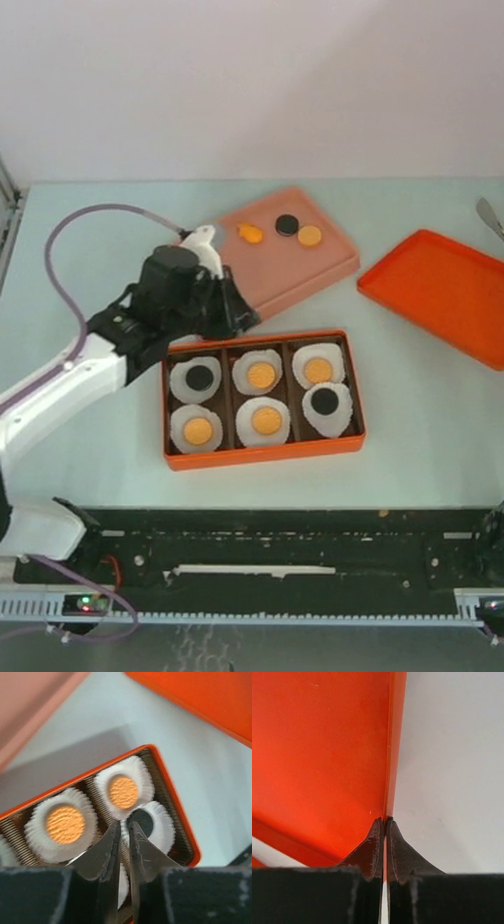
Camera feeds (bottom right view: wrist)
[request] I need to know: is the lid @ (x=278, y=745) nearer the camera than point (x=289, y=848) is? Write 1 for yes and 0 for no.
[reply] 1
[request] How far is point (x=281, y=729) away from the lid @ (x=278, y=745)? Reply in plain English.
[reply] The distance of point (x=281, y=729) from the lid @ (x=278, y=745) is about 2 centimetres.
[request] depth from camera for point (x=281, y=729)
Reply in plain English.
[reply] Point (x=281, y=729) appears at a camera distance of 22 centimetres.
[request] From point (x=431, y=786), how far is point (x=337, y=847)? Reply in plain English.
[reply] Measured in 3D, the distance from point (x=431, y=786) to point (x=337, y=847) is 12 centimetres.
[request] How far from the camera would you say point (x=337, y=847) is? Reply in plain English.
[reply] The camera is separated from point (x=337, y=847) by 26 centimetres.
[request] How far back from the lens is point (x=421, y=858)? Reply in plain English.
[reply] Point (x=421, y=858) has a depth from the camera of 8 centimetres.
